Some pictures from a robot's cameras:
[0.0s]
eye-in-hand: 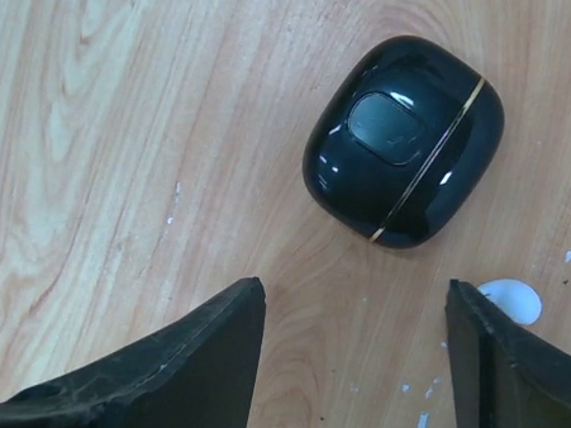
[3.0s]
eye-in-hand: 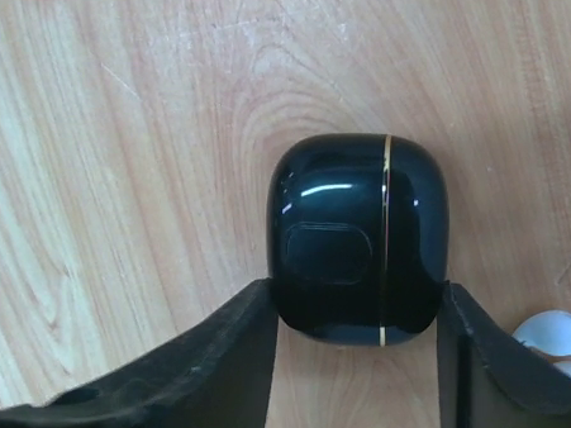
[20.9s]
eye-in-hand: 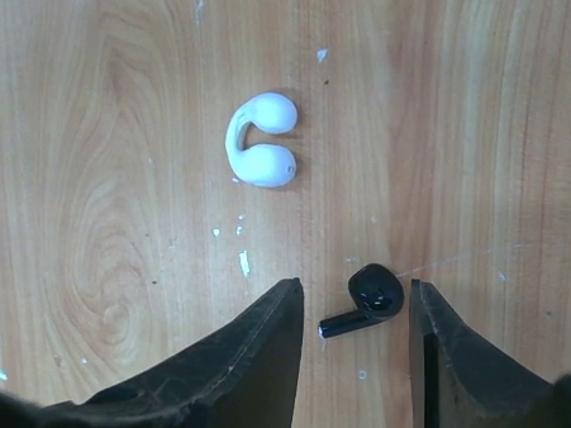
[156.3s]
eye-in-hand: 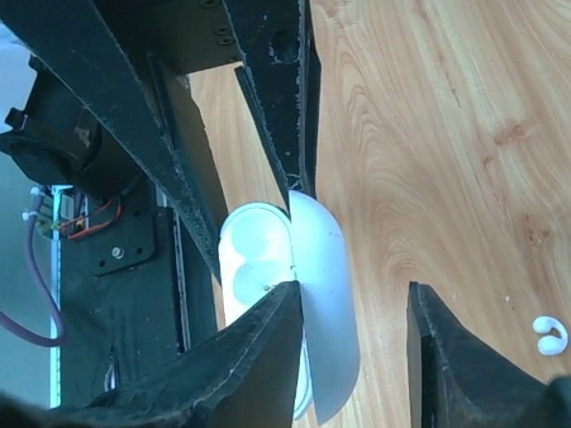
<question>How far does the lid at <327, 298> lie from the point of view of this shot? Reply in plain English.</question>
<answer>It's 14.4 centimetres away.</answer>
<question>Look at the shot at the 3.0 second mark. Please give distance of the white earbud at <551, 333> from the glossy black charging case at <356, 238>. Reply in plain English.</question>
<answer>It's about 6.0 centimetres.</answer>
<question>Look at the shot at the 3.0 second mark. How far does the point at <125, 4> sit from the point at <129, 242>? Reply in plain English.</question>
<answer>~6.4 centimetres</answer>
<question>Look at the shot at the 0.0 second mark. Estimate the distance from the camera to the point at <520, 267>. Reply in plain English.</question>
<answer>Around 15.7 centimetres.</answer>
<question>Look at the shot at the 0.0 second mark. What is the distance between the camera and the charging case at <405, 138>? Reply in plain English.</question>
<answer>That's 13.4 centimetres.</answer>
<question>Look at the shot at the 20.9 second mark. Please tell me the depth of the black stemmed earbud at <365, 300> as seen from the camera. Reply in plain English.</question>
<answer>About 16.8 centimetres.</answer>
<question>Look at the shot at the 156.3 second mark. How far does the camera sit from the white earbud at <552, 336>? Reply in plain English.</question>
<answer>That's 36.0 centimetres.</answer>
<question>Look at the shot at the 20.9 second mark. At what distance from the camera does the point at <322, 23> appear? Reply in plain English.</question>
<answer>Estimated at 16.6 centimetres.</answer>
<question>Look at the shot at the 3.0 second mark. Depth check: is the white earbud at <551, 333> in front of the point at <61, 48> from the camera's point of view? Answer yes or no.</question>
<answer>yes</answer>
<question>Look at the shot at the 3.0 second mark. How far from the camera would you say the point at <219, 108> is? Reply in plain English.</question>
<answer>Maybe 15.0 centimetres.</answer>
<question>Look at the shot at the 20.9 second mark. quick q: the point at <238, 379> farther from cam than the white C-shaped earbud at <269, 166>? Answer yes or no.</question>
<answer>no</answer>
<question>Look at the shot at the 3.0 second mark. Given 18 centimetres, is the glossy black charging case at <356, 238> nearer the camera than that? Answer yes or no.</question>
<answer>yes</answer>
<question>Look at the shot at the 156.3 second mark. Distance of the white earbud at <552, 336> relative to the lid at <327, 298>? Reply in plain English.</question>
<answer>Roughly 28.8 centimetres.</answer>
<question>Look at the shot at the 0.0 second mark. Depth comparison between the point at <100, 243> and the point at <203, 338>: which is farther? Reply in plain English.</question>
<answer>That would be the point at <100, 243>.</answer>
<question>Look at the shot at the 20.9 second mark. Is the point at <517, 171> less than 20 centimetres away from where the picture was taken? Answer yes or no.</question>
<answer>yes</answer>
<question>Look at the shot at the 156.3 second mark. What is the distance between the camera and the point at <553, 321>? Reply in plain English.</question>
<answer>About 36.1 centimetres from the camera.</answer>
